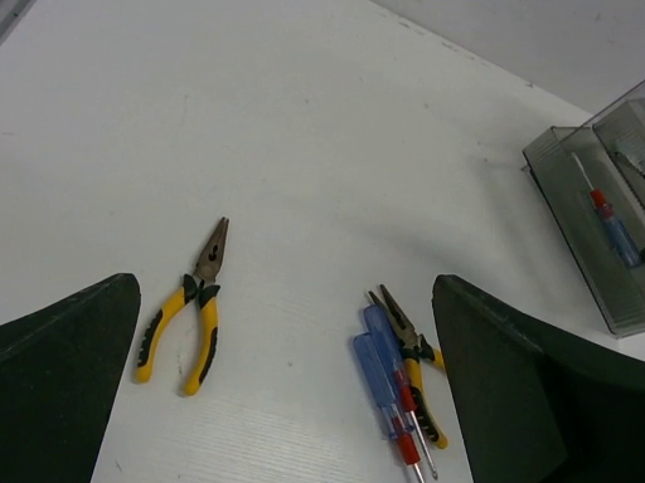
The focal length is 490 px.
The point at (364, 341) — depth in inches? 18.3 inches
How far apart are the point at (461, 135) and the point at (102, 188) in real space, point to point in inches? 18.1 inches
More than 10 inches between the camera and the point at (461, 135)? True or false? true
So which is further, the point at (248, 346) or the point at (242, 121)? the point at (242, 121)
